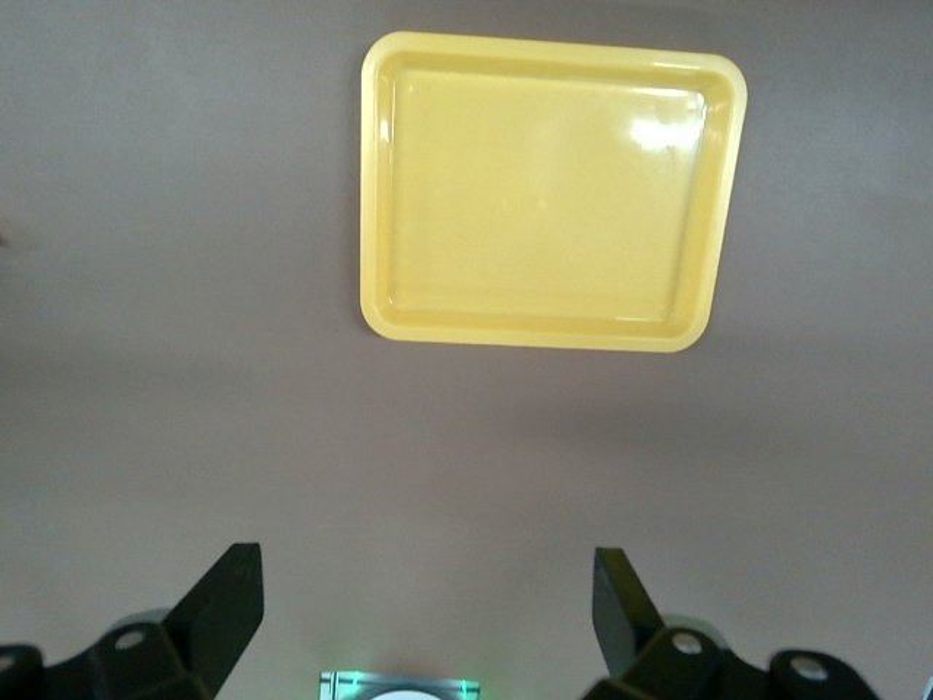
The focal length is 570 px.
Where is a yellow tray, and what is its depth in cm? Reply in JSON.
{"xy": [545, 185], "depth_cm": 52.8}
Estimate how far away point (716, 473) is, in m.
0.62
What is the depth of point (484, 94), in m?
0.50
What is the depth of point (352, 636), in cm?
66.6
